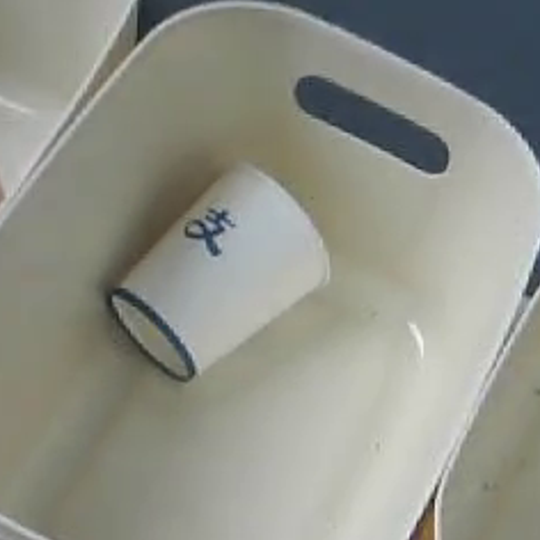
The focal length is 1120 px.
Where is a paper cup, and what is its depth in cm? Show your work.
Location: (243, 255)
Edges: (140, 346), (300, 206)
Span in the image = √((300 − 140)² + (346 − 206)²) = 213 px
Real span ≈ 9.9 cm
Distance from the camera = focal length × real span / span in the image = 1120 × 9.9 / 213 = 52.1 cm
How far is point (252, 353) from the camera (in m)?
0.561
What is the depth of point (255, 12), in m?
0.468
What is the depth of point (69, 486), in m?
0.512
